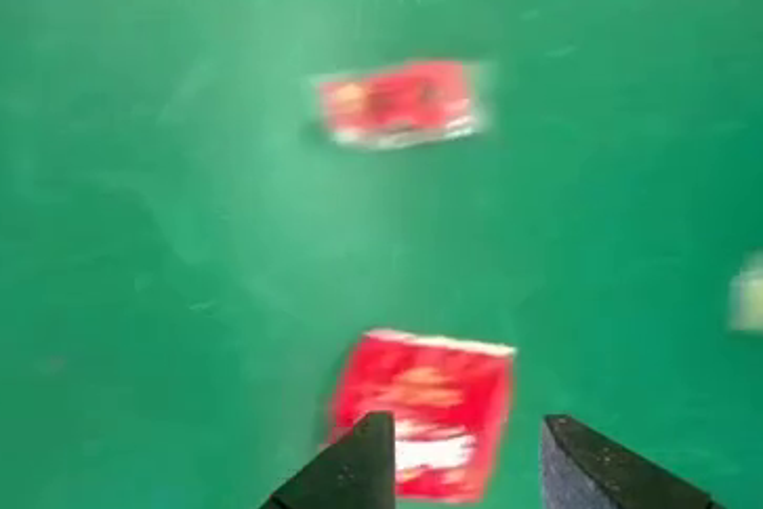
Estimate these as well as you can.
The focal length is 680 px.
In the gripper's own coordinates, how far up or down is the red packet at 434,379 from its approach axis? down 0.066 m
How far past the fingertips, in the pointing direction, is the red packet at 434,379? approx. 0.169 m
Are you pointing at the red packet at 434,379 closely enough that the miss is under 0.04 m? no
